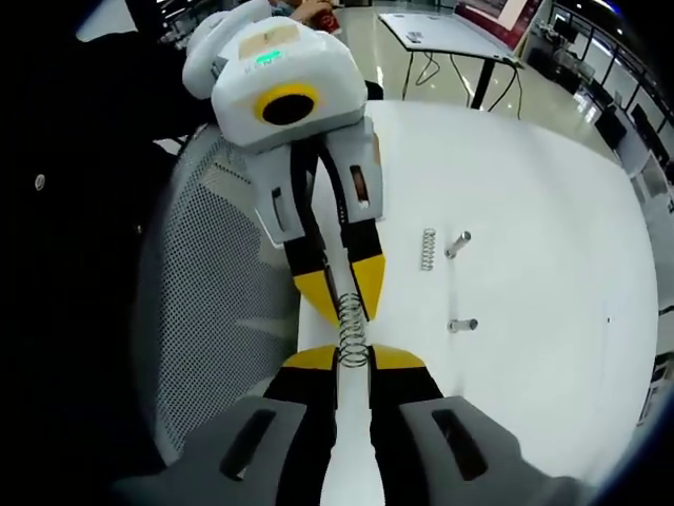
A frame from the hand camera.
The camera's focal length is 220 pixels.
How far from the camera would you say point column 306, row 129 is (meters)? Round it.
0.11
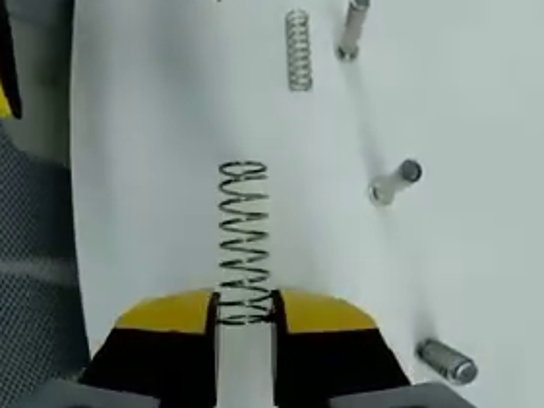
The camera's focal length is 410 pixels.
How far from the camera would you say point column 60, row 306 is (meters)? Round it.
0.26
